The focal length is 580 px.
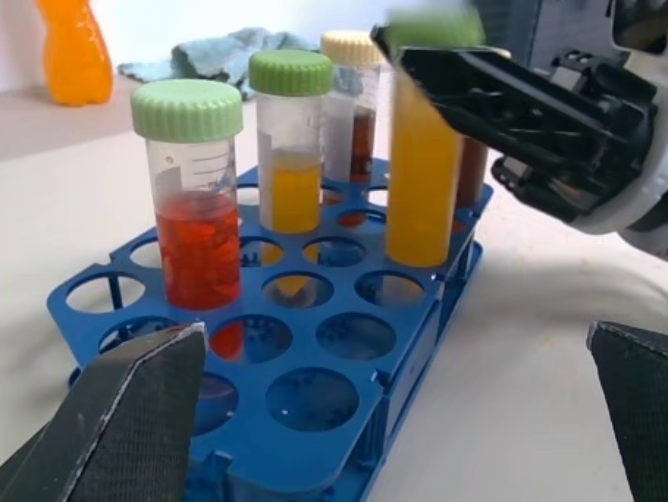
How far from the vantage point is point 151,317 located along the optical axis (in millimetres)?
205

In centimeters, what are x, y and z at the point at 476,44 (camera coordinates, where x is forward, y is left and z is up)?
(20.6, -5.0, 7.2)

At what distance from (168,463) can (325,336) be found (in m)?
0.13

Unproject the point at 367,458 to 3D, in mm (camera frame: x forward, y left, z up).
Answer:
(196, -12, -72)

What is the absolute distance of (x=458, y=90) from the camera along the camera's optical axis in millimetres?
200

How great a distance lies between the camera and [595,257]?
0.35 metres

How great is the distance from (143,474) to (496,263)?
294 millimetres

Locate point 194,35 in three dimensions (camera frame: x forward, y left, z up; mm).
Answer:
(761, 178, 275)

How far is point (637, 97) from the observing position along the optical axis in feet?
0.71

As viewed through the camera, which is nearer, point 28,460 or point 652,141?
point 28,460

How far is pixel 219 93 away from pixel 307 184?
81 millimetres

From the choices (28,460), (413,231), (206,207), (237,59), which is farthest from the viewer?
(237,59)

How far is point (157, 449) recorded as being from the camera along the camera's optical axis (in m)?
0.08

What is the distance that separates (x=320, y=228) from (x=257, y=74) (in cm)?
7.5

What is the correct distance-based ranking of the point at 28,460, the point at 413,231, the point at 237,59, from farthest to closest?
the point at 237,59 → the point at 413,231 → the point at 28,460

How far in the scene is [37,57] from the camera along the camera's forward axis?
625 mm

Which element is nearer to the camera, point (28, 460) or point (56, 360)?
point (28, 460)

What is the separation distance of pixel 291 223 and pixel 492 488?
5.51 inches

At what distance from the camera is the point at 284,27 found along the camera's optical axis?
86.5 cm

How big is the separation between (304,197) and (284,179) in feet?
0.04

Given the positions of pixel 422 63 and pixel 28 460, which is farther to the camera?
pixel 422 63

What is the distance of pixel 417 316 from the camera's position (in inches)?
8.42

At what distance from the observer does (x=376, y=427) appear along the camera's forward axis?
190mm
